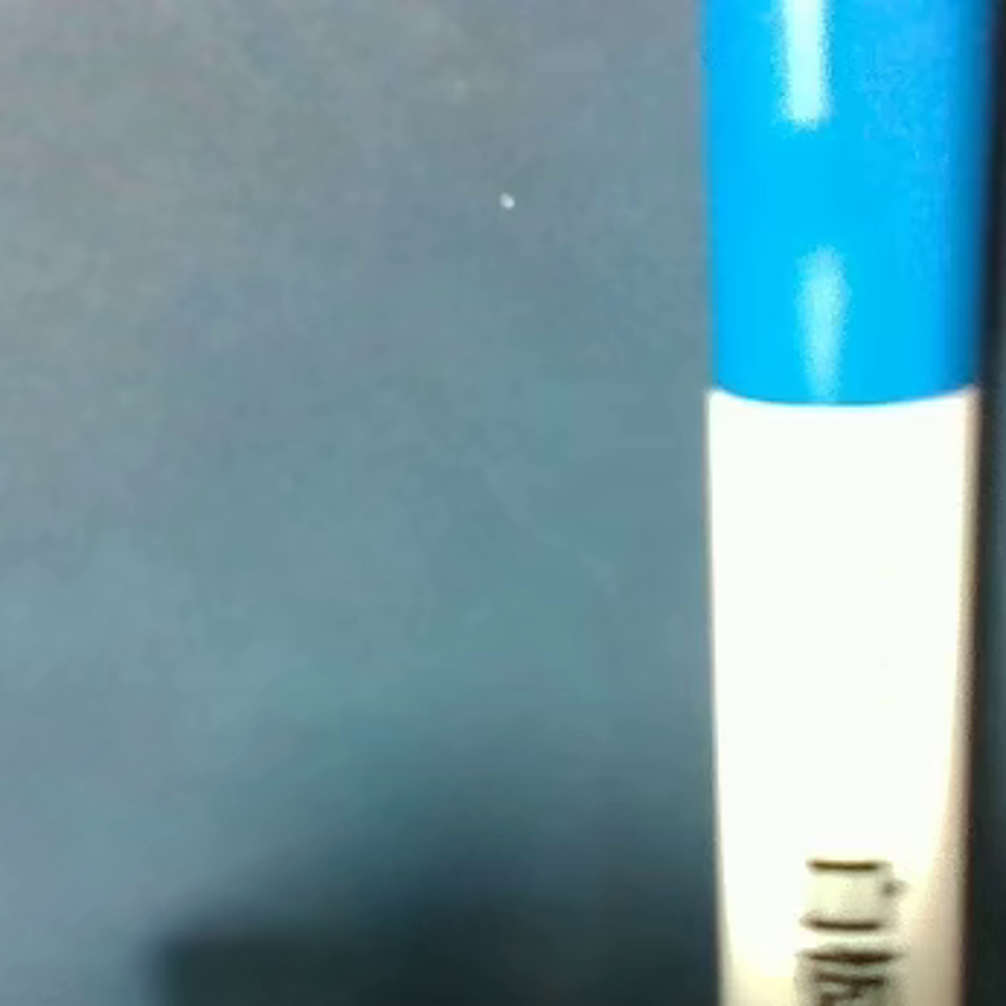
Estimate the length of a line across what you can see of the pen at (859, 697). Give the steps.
Real size ≈ 1.6 cm
Edges: (713, 697), (969, 697)
Size in pixels = 969 - 713 = 256 px
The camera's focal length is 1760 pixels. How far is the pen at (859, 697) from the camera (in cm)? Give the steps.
Distance = focal length × real size / size in pixels = 1760 × 1.6 / 256 = 11.0 cm
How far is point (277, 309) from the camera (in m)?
0.115
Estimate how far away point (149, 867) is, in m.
0.131
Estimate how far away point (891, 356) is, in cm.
10.3
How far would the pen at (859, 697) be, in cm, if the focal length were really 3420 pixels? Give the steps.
Distance = focal length × real size / size in pixels = 3420 × 1.6 / 256 = 21.4 cm
